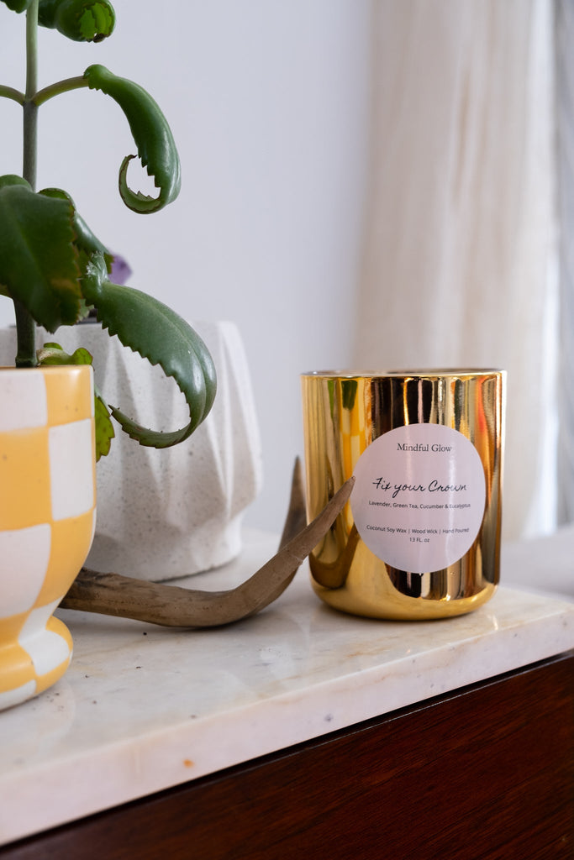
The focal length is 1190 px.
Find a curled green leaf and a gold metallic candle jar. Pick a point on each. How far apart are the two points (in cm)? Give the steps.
Curled green leaf: at (157, 349), depth ~ 43.0 cm
Gold metallic candle jar: at (406, 489), depth ~ 49.4 cm
Difference across the image ~ 11.1 cm
Depth difference = 49.4 - 43.0 = 6.4 cm
Straight-line distance = sqrt(difference across the image**2 + depth difference**2) = sqrt(11.1**2 + 6.4**2) = 12.8 cm
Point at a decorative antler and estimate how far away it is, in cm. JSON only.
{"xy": [202, 600], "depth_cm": 50.6}
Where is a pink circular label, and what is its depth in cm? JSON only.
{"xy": [419, 496], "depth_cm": 49.3}
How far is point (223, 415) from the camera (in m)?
0.59
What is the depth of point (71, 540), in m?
0.43
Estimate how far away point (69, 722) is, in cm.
41.9
